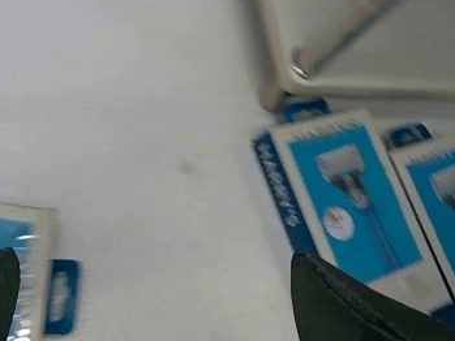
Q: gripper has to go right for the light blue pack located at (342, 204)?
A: yep
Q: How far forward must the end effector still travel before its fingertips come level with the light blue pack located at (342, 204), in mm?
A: Roughly 192 mm.
